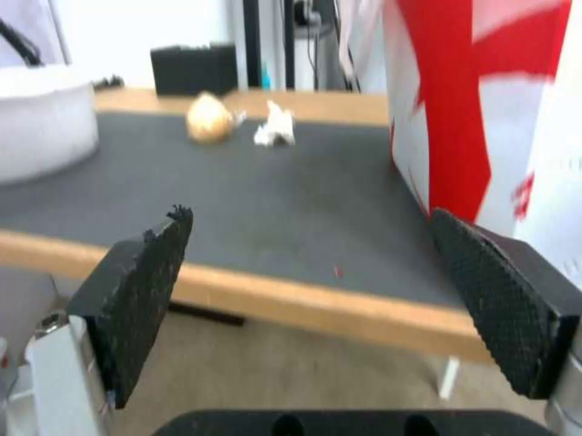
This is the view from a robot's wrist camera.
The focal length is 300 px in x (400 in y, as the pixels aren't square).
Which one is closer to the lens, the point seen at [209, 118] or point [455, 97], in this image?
Point [455, 97].
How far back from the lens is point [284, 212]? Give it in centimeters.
35.0 cm.
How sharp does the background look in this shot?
Soft and blurry
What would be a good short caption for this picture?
Robot gripper facing a cluttered table
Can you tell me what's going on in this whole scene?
A gripper with two dark, textured fingers is open in front of a table with a dark grey top and a light wooden edge. On and around the table are a white round container, a rounded yellowish item, a crumpled white scrap and a large red and white object. A black box and some cables can be seen toward the back.
